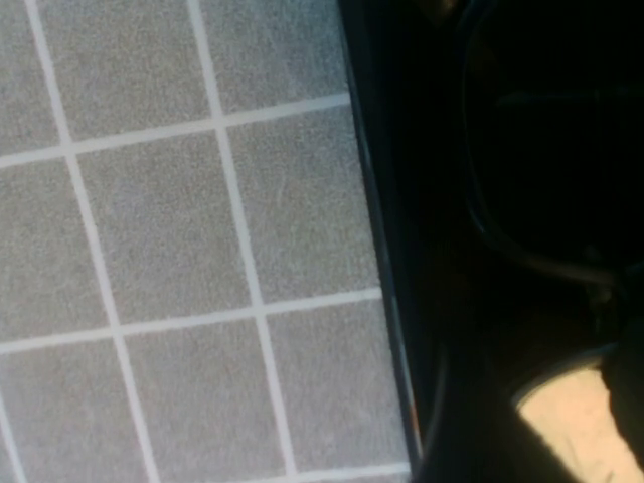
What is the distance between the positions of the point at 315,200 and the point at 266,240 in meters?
0.016

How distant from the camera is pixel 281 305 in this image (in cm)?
15.4

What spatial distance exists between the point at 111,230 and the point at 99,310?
0.022 m

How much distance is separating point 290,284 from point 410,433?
0.050 meters

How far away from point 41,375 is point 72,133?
6.6 centimetres

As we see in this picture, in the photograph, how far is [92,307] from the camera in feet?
0.520

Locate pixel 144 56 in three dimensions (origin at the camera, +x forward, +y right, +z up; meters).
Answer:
(0.143, -0.040, 0.045)

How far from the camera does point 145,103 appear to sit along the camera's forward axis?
14.5cm

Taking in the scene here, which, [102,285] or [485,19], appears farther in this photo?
[102,285]

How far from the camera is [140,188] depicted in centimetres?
15.0

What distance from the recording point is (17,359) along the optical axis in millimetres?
164

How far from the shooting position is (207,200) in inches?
5.88

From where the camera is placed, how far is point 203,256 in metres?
0.153

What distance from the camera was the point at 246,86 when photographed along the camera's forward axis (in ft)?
0.468

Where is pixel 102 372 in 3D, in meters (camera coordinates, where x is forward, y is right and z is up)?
(0.162, -0.056, -0.033)

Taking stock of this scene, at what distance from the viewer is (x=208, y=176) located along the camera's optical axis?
0.148 metres

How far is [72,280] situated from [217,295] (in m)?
0.038

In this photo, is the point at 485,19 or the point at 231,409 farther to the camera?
the point at 231,409

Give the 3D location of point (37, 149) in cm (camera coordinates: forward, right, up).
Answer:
(15.0, -6.8, 2.4)

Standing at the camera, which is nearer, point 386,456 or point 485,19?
point 485,19

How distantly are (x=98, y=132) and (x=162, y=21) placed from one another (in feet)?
0.100
